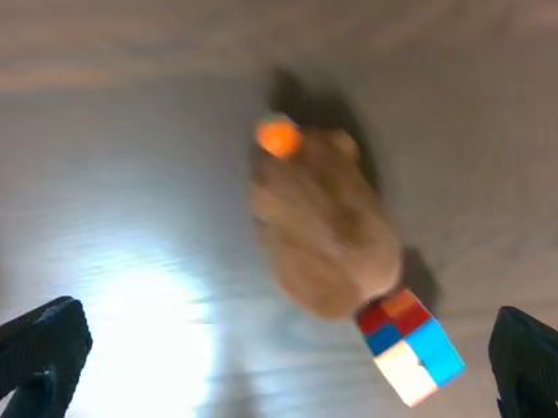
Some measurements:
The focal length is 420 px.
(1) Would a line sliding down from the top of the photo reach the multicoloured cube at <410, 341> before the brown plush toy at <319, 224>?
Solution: no
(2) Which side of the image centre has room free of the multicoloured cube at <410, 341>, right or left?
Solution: left
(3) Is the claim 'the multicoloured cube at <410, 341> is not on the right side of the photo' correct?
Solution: no
